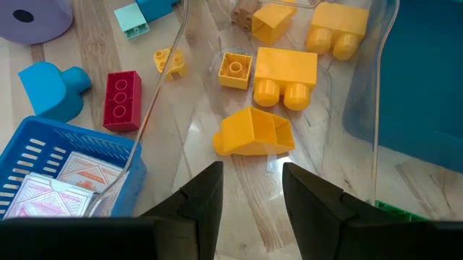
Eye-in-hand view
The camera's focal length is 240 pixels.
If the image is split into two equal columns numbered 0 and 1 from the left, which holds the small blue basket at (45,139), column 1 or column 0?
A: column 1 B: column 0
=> B
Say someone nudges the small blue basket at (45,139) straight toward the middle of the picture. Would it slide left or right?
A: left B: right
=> B
